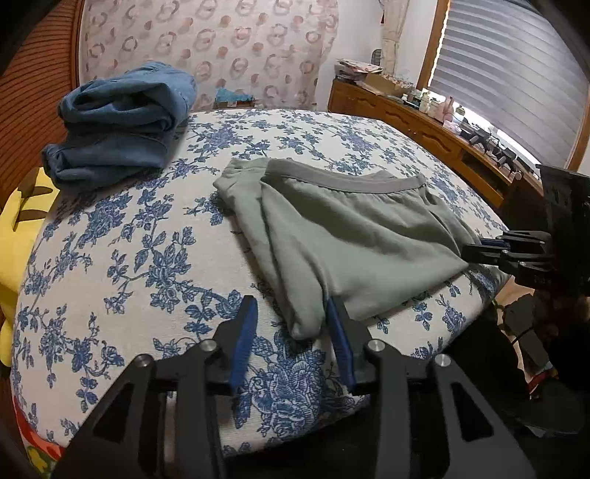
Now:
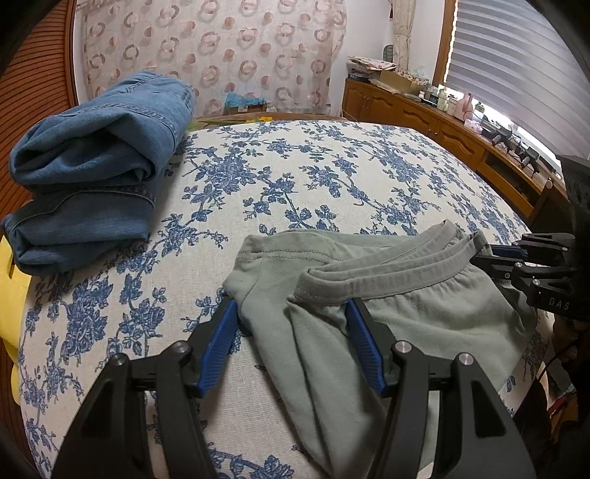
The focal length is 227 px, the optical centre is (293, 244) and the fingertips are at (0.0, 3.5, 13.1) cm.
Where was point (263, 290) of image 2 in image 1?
[242, 187]
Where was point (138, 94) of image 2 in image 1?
[160, 76]
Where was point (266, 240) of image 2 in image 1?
[245, 162]
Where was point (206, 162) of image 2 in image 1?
[205, 132]
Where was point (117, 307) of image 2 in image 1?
[135, 206]
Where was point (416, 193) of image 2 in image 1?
[367, 158]
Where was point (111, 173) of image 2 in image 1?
[145, 120]
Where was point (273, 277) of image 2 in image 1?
[248, 182]
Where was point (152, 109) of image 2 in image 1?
[173, 86]
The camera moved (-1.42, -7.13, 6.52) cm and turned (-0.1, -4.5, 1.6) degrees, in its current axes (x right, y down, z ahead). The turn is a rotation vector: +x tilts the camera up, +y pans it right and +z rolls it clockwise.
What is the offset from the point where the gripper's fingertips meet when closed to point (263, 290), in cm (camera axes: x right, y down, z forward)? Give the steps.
In image 1: (242, 187)
Lens distortion: small
Without the rotation = (242, 187) rotated by (0.1, 4.5, -1.6) degrees = (259, 189)
Shift in y = 189 - 290 = -101 px
Pixels from centre = 189 - 244 = -55 px
Depth = (focal length * move down - pixels from centre * move ahead) / shift = (227 * (-7.13) - (-55) * 6.52) / (-101) = (-1618.51 - (-358.6)) / (-101) = -1259.91 / (-101) = 12.5 cm
Right of the camera = (x - centre x) * depth / focal length = (263 - 293) * 12.5 / 227 = -1.7 cm
Down from the camera = (y - centre y) * depth / focal length = (290 - 244) * 12.5 / 227 = 2.5 cm
From the fingertips = (right, down, depth) - fingertips = (-1.7, 2.5, 12.5) - (0.0, 3.5, 13.1) = (-1.7, -1.0, -0.6) cm
Between the fingers? maybe
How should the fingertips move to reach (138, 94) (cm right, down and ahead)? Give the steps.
In image 1: (160, 76)
Lens distortion: too large to triangulate
Depth ~ 15.4 cm
Right of the camera ~ -16.0 cm
Down from the camera ~ -15.5 cm
From the fingertips = (right, down, depth) - fingertips = (-16.0, -15.5, 15.4) - (0.0, 3.5, 13.1) = (-16.0, -19.0, 2.3) cm
Between the fingers? no
